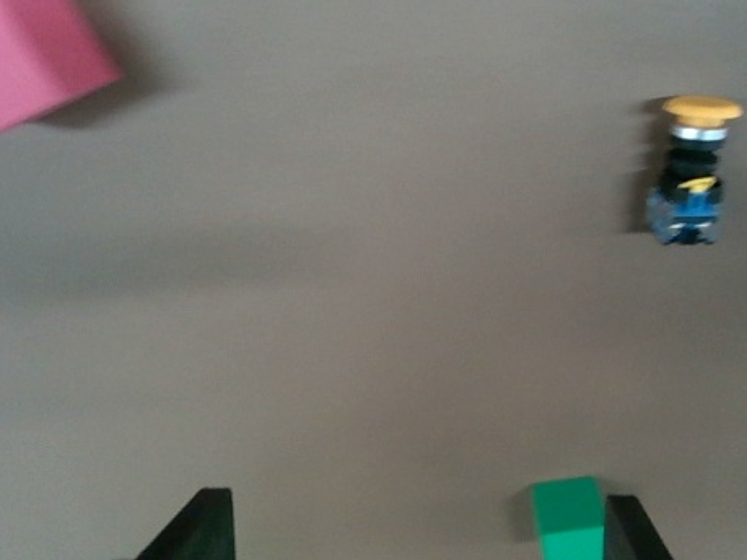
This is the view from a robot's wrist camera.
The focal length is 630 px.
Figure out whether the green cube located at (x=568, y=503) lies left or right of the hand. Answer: Right
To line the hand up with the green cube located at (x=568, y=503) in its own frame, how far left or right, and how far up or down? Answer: 9.1 cm right / 12.1 cm down
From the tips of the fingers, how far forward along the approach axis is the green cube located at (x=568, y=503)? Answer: 29.1 cm
